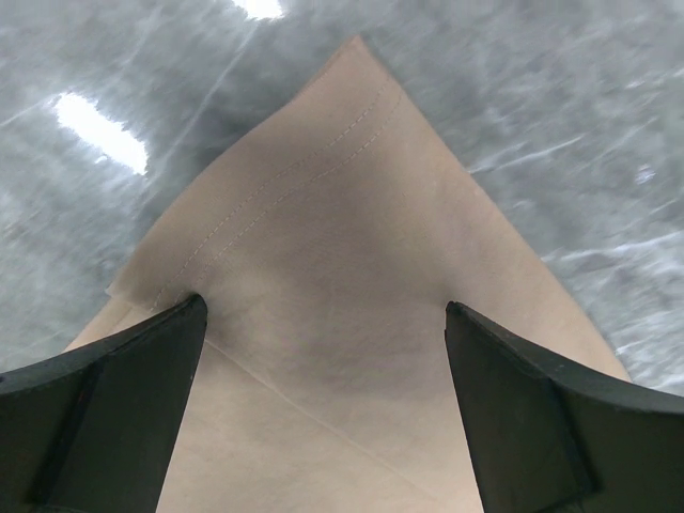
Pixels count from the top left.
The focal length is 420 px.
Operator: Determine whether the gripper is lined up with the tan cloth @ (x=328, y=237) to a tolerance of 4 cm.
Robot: Yes.
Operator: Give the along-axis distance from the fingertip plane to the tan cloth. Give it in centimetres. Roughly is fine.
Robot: ~2 cm.
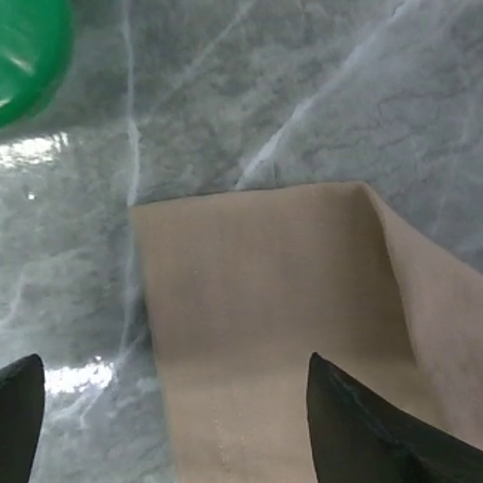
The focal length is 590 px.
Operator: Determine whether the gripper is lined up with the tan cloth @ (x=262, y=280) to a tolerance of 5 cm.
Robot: Yes.
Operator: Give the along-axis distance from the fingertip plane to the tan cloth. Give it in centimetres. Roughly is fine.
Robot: ~3 cm.
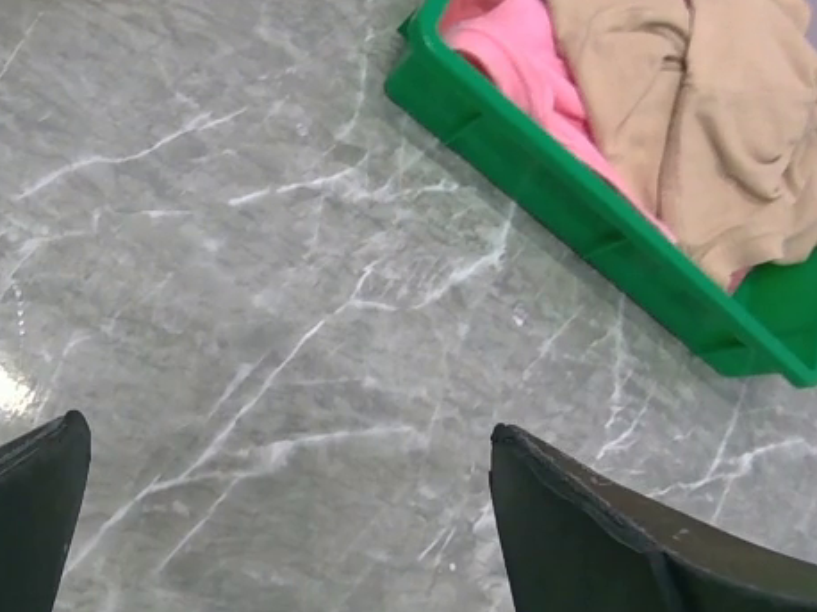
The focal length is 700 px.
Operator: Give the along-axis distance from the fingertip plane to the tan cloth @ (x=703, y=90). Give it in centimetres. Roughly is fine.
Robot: ~31 cm.
